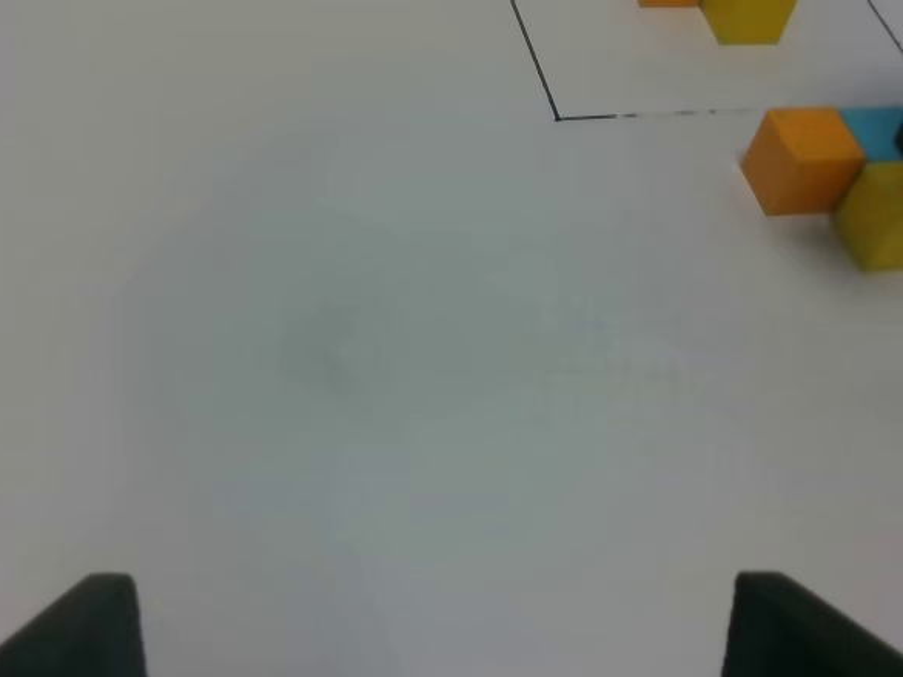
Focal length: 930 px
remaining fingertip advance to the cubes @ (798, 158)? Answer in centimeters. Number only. 36.8
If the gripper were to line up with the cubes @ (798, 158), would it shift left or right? right
